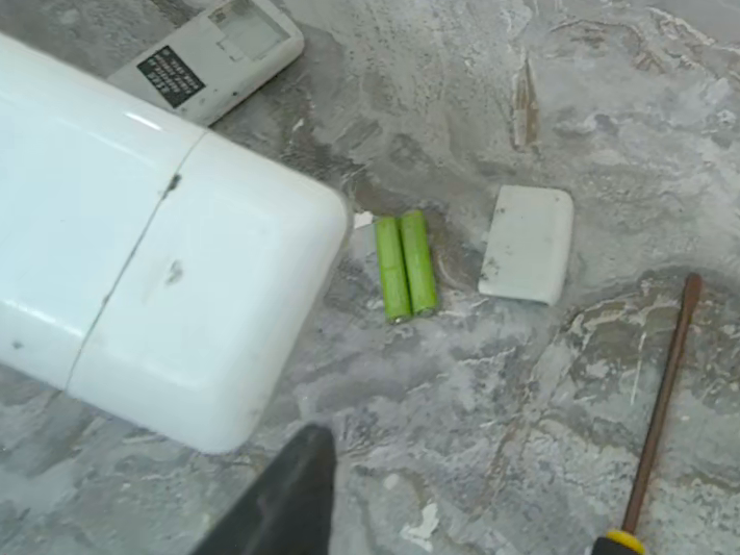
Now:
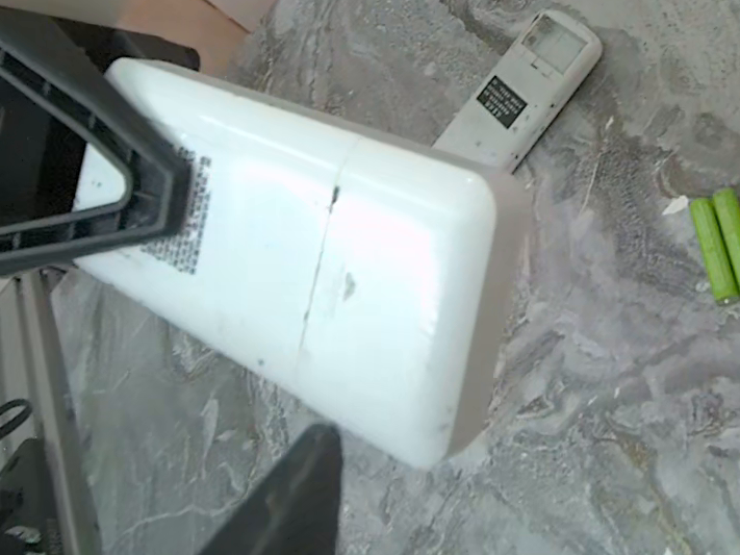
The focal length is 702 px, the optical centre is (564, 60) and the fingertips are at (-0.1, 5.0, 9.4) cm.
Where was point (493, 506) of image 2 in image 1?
[70, 551]
